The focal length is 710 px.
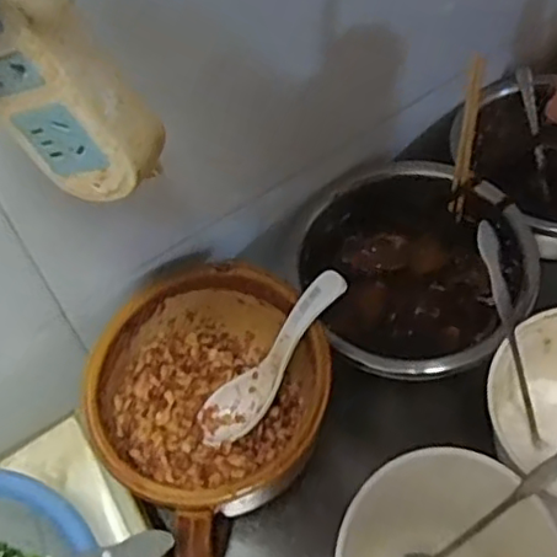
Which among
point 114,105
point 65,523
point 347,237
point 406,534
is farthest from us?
point 347,237

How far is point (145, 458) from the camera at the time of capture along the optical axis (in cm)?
46.1

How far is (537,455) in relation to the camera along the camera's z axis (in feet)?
1.566

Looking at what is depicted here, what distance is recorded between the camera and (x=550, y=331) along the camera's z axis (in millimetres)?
471

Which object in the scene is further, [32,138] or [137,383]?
[137,383]

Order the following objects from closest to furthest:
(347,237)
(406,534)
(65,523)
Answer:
(65,523), (406,534), (347,237)

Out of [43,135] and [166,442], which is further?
[166,442]

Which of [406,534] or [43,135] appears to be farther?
[406,534]

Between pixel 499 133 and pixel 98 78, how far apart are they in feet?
1.423

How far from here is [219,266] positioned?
493mm

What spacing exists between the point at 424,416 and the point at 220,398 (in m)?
0.179

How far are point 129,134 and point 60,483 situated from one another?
279 millimetres

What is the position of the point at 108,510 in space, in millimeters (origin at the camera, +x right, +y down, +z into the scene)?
(-102, 135, 467)

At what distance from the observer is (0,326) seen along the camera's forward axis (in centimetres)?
53.7

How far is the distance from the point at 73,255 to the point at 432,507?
0.274m

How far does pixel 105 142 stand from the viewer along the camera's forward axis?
27.3cm

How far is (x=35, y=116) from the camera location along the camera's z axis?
0.898 feet

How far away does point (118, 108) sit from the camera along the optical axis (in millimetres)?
272

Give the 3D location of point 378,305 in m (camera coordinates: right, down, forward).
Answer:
(0.071, 0.016, 0.516)

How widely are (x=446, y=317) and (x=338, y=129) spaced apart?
16.0 cm

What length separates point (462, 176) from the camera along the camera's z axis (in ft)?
1.779

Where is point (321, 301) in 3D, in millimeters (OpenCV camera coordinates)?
(27, 12, 456)

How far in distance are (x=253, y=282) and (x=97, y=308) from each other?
106 millimetres
